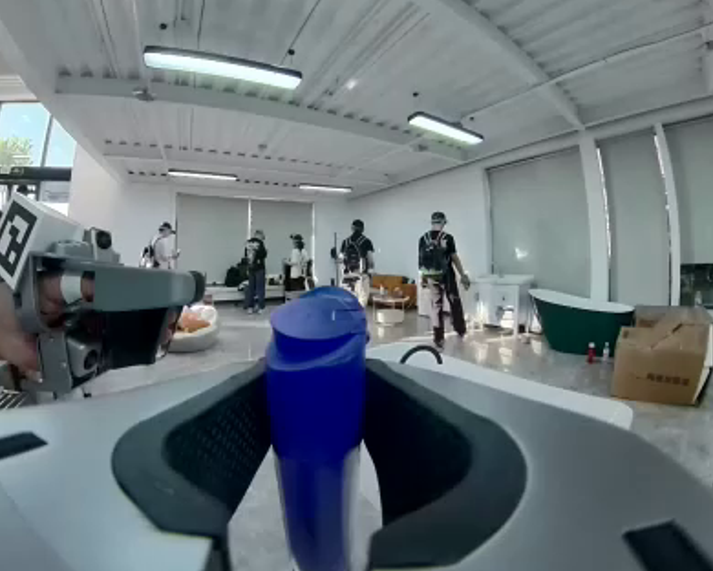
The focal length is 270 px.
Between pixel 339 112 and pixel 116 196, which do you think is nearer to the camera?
pixel 339 112

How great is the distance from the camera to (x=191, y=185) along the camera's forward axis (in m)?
4.69

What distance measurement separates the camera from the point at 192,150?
142.52 inches

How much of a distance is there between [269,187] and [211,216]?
138.9 cm

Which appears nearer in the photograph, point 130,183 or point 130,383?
point 130,383

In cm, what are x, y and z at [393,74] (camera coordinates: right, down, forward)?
(41.9, -196.7, 214.5)

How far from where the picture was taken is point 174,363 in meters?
2.68

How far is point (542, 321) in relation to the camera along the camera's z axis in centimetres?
321.3

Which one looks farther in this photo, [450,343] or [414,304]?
[414,304]

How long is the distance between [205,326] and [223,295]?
99.57 inches

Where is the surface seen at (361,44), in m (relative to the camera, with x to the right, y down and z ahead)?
(0.098, -1.927, 1.722)

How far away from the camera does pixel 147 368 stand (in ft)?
7.87

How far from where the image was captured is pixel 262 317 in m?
4.91

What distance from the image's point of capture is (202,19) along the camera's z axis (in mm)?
1184

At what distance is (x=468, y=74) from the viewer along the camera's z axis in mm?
2133

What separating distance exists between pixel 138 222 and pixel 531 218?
23.515ft

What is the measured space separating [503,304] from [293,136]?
3.84 meters
